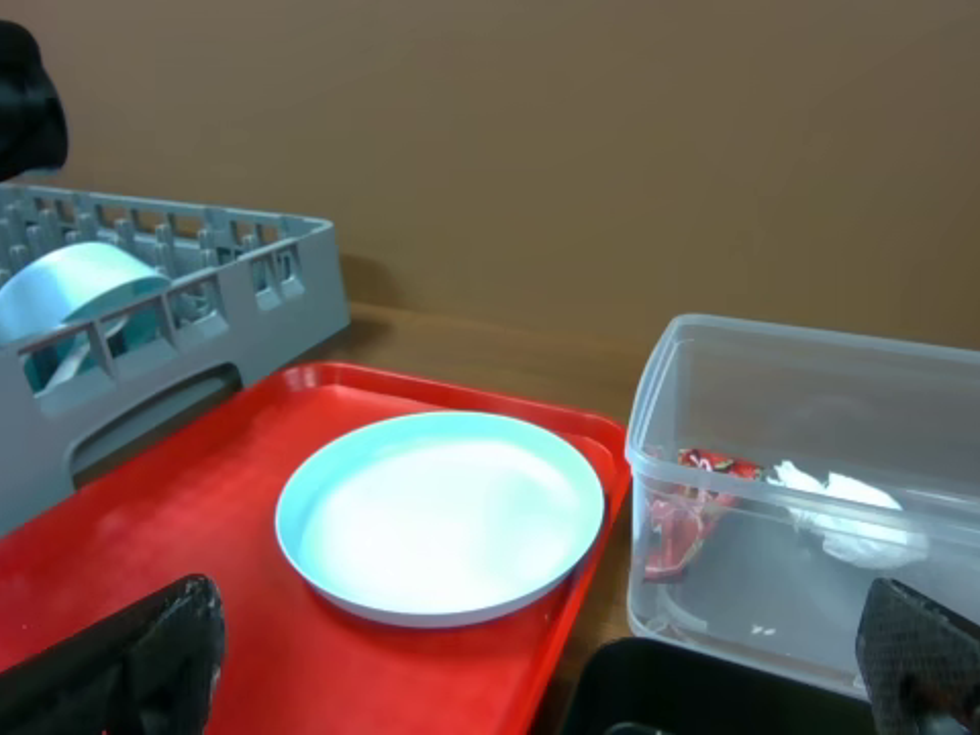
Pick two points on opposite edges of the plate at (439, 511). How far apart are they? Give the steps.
Actual size ≈ 18.1 cm
Opposite edges: (276, 519), (601, 519)
Size in pixels = 601 − 276 = 325 px
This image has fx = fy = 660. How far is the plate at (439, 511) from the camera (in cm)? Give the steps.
Distance = focal length × actual size / size in pixels = 660 × 18.1 / 325 = 36.8 cm
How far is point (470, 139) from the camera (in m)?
0.607
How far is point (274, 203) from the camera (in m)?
0.704
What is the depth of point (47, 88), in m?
0.302
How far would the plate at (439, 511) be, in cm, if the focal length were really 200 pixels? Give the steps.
Distance = focal length × actual size / size in pixels = 200 × 18.1 / 325 = 11.1 cm
